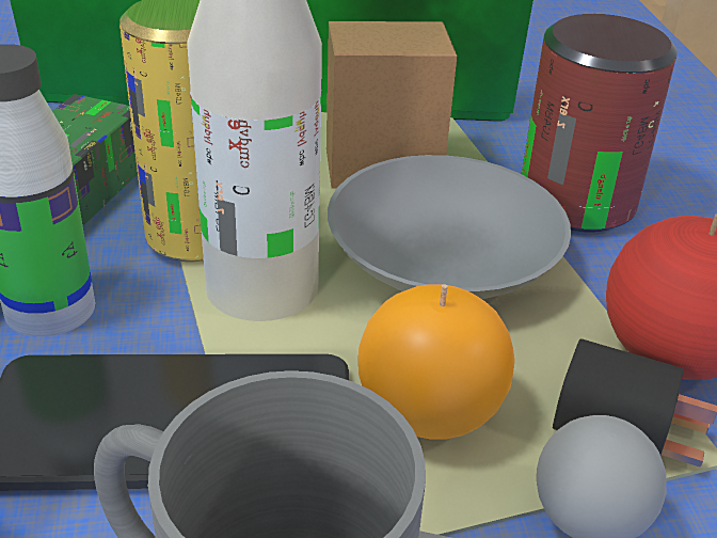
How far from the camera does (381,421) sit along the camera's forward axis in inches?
11.53

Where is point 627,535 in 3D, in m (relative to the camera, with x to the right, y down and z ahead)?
(0.103, 0.102, 0.355)

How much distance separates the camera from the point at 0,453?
0.396 m

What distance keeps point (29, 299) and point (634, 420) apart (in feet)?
0.940

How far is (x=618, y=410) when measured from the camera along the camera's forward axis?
0.401 metres

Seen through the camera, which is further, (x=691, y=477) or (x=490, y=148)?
(x=490, y=148)

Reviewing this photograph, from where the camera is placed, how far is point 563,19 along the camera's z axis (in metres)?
0.536

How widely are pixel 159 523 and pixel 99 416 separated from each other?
173mm

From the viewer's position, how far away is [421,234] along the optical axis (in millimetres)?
543

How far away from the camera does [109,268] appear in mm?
517

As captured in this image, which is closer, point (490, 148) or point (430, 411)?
point (430, 411)

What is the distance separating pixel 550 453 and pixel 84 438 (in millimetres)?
195

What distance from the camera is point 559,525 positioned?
0.365 m

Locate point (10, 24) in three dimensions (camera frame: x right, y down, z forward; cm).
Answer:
(-28.3, -19.9, 77.3)

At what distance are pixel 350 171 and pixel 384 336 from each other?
206 millimetres

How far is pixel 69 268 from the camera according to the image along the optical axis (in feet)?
1.498

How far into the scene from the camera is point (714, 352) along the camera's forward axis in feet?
1.373

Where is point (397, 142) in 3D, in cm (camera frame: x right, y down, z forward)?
(2.4, -7.7, 57.0)

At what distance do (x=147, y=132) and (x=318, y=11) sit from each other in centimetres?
19.0

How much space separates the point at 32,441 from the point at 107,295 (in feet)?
0.373
